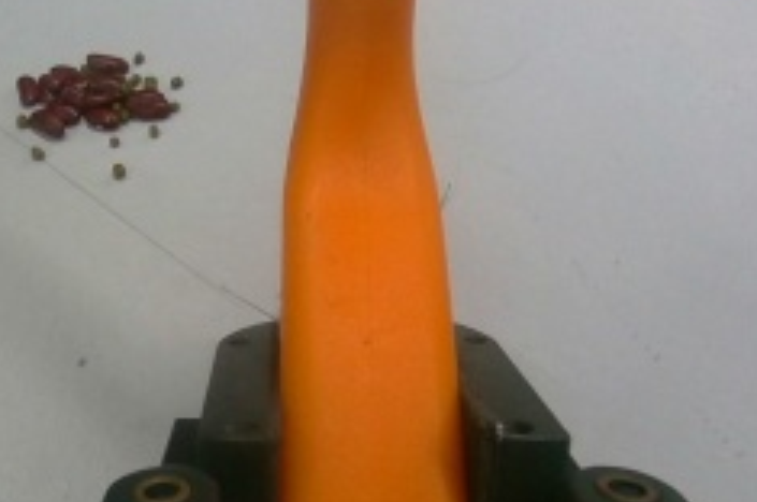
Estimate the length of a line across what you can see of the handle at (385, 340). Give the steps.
Actual span ≈ 2.3 cm
Endpoints: (277, 344), (454, 339)
Span in pixels = sqrt((454 - 277)^2 + (344 - 339)^2) = 177 px
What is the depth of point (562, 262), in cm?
23.6
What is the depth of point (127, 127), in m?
0.273
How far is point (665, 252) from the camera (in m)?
0.238
